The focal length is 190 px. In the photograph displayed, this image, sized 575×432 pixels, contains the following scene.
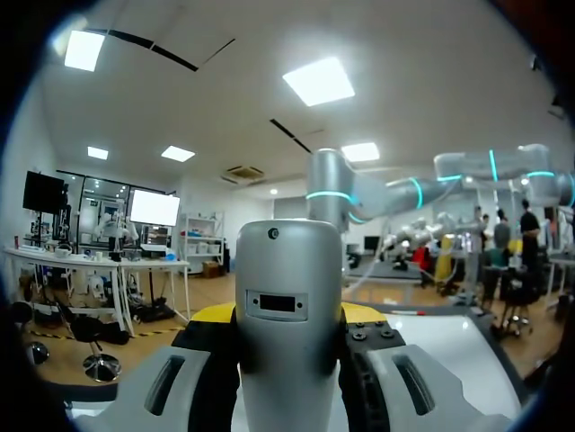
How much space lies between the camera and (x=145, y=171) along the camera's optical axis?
370.6 cm

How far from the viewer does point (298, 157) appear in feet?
11.717

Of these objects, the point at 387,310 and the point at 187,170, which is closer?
the point at 387,310

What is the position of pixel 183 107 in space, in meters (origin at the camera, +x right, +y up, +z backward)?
(-1.430, 1.520, -1.871)

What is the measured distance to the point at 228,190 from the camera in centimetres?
529.8

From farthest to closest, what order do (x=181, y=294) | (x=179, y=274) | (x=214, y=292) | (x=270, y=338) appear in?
1. (x=179, y=274)
2. (x=214, y=292)
3. (x=181, y=294)
4. (x=270, y=338)

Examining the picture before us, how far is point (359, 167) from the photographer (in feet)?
12.461

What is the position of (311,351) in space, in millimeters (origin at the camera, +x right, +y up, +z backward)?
(8, -56, -69)

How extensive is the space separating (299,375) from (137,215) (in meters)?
2.272

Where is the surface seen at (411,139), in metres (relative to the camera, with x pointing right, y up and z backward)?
(1.945, 1.361, -2.431)

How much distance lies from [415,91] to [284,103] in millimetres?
1614

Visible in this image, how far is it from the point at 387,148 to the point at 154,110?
375.6 cm

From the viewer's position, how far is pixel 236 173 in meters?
4.388

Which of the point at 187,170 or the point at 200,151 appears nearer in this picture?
the point at 200,151

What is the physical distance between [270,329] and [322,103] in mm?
2473

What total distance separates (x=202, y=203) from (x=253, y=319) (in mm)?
5156

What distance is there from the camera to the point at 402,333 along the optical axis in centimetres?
42.9

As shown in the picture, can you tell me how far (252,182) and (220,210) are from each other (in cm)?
117.9

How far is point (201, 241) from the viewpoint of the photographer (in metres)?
4.443

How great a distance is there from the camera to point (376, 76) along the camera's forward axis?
140.4cm

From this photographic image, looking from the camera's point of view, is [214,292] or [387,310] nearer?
[387,310]

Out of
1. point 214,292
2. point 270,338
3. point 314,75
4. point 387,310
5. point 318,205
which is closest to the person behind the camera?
point 270,338

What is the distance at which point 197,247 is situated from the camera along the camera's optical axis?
430.1cm
